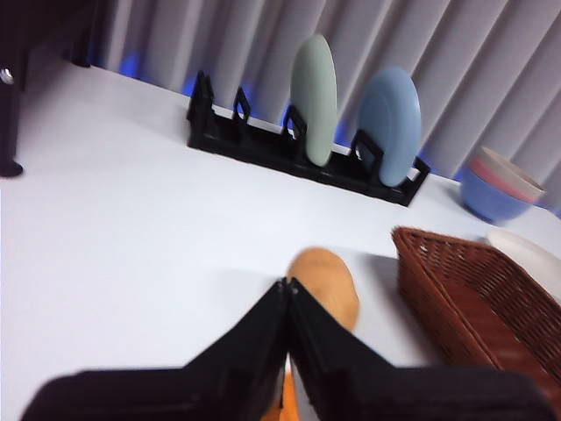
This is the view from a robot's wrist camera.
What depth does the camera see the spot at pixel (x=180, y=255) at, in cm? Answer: 37.4 centimeters
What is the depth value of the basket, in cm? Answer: 48.8 centimeters
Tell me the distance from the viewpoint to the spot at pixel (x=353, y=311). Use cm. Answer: 31.2 centimeters
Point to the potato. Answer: (x=329, y=286)
